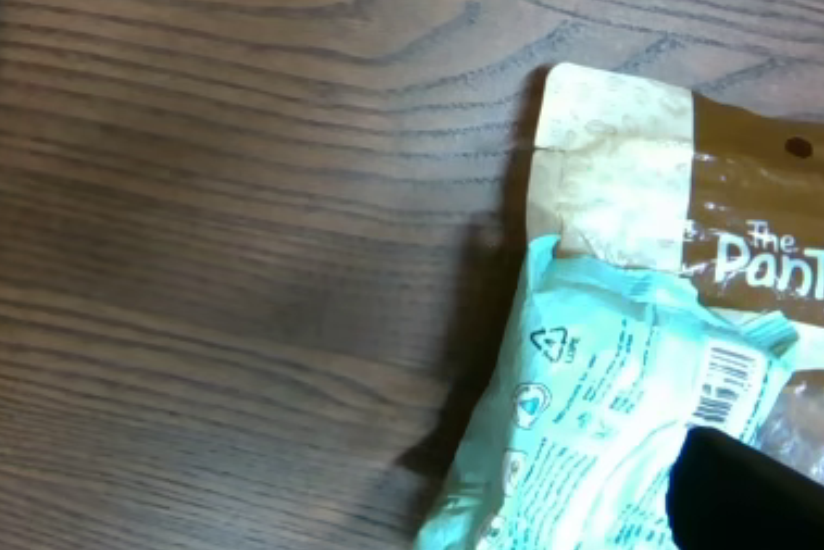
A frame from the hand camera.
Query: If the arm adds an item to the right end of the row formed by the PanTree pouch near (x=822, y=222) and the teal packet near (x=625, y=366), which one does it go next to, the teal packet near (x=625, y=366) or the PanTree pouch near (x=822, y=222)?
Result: the PanTree pouch
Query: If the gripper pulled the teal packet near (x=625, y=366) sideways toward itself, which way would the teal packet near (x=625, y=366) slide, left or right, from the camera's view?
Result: left
